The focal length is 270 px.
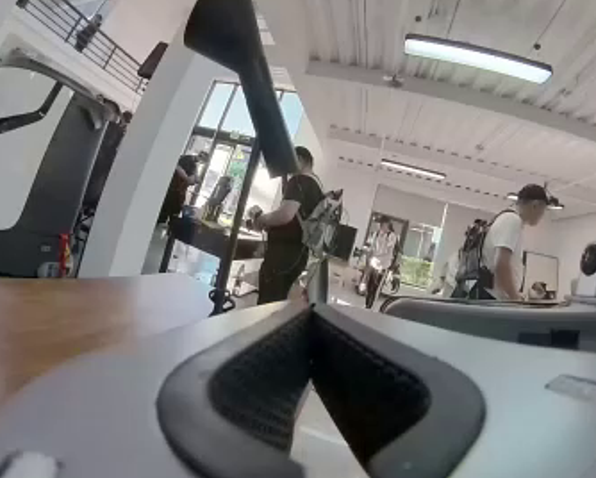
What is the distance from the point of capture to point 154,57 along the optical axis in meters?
1.568

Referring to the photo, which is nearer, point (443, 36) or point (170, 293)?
point (170, 293)

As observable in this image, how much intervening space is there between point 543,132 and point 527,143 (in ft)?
1.294

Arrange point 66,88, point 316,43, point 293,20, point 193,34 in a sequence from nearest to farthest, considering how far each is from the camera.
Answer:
point 193,34, point 66,88, point 293,20, point 316,43

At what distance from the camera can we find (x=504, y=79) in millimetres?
1928

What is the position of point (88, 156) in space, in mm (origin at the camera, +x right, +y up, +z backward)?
(-1177, 401, -1243)

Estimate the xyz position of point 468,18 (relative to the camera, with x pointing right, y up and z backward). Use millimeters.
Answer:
(1359, 1654, -1415)

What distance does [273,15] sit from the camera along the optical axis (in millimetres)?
1768

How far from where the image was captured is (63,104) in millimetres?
990

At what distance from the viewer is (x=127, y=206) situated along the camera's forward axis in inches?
46.20

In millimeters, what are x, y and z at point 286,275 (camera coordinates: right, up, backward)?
(-81, -259, -1927)

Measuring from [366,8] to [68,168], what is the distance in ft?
8.031

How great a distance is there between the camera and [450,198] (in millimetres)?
4005

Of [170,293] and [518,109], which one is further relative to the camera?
[518,109]

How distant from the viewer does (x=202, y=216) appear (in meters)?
1.883

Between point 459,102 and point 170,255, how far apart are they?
304.5cm

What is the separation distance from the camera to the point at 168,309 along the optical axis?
71.6 centimetres

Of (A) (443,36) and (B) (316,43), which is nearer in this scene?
(A) (443,36)

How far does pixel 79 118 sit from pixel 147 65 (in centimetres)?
82.0

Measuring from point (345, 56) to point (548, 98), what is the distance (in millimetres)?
2268

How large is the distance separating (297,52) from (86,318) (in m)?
2.847

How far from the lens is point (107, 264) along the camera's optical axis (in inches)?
46.99

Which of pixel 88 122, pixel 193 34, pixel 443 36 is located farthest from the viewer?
pixel 443 36
